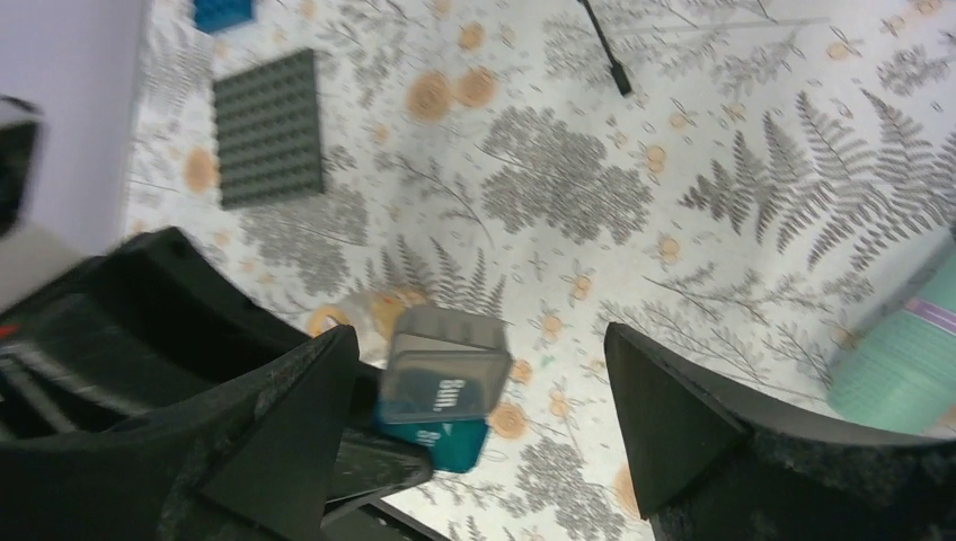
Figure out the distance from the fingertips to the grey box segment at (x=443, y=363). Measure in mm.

15 millimeters.

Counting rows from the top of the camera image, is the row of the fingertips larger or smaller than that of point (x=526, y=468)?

Smaller.

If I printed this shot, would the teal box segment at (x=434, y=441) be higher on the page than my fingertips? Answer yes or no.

No.

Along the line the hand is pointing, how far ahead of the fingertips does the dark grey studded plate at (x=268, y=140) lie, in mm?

301 millimeters.

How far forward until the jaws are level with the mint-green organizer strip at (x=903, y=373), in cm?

3.1 centimeters.

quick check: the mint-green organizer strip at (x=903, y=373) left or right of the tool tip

Right.

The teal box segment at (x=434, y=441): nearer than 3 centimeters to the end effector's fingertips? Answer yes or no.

No.

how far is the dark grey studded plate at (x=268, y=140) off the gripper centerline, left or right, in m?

0.196 meters to the left.

